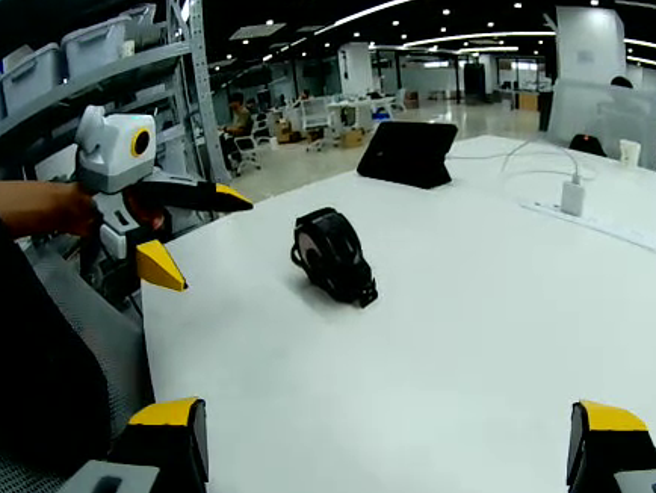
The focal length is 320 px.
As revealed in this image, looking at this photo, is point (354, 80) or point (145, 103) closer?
point (145, 103)

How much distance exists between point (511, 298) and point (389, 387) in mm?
158

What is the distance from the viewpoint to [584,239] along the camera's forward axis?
33.7cm

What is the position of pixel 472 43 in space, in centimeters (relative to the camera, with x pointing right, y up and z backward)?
(231.9, 357.8, -431.7)

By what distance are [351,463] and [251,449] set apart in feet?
0.244

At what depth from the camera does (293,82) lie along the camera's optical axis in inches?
201.31

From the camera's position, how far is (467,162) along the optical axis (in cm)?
72.5

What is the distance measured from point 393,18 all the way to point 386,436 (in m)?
6.065

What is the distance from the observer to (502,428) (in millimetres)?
167

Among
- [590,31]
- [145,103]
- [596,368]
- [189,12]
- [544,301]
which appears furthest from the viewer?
[590,31]

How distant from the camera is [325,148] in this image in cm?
435.2

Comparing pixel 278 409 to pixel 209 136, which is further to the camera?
pixel 209 136

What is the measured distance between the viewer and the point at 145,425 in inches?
3.25

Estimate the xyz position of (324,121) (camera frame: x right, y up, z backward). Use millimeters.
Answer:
(-112, 1939, -4754)

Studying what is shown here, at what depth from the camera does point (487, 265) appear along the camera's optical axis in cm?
33.6

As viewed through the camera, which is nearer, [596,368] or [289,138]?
[596,368]

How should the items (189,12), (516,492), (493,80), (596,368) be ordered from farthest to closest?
(493,80) → (189,12) → (596,368) → (516,492)

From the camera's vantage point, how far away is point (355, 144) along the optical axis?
4337 mm

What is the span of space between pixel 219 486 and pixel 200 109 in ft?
3.394

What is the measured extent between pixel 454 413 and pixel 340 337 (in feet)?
0.414

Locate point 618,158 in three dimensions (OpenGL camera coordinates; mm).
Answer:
(948, 308, -706)

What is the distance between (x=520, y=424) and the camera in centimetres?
16.5

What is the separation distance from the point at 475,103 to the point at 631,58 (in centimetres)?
338.4
